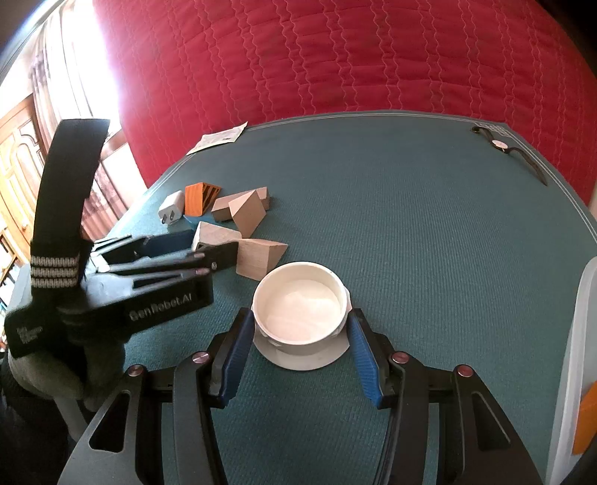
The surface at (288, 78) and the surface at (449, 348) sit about 55.3 cm from each other.
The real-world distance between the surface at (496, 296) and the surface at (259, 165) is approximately 31.3 cm.
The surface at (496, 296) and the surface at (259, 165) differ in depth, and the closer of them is the surface at (496, 296).
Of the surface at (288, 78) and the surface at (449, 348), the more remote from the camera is the surface at (288, 78).
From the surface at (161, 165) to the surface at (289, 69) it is 55.7 cm.
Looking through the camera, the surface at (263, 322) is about 12.0 cm away.
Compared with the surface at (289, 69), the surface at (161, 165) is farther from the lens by 28.3 cm.
